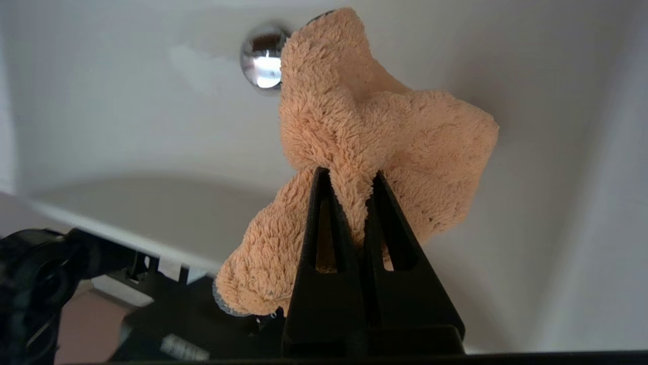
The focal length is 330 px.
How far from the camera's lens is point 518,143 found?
0.239m

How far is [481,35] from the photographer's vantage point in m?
0.250

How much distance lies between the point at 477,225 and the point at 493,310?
6.7 centimetres

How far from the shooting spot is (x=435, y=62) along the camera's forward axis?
28.0 cm

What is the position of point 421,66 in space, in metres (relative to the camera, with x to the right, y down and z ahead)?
(0.085, -0.103, 0.288)

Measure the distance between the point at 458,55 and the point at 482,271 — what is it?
0.178m

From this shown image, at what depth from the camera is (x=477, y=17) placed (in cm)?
24.5

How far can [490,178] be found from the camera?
0.259 m

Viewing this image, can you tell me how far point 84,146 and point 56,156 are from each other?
0.034 metres

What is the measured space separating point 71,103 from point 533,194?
1.775 ft

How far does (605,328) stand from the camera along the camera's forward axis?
23.9 centimetres

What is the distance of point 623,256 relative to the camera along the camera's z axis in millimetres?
225

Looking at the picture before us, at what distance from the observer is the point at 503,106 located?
248 millimetres

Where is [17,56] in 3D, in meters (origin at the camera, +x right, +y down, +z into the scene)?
(-0.369, -0.153, 0.387)

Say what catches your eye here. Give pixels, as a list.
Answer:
- towel (374, 126)
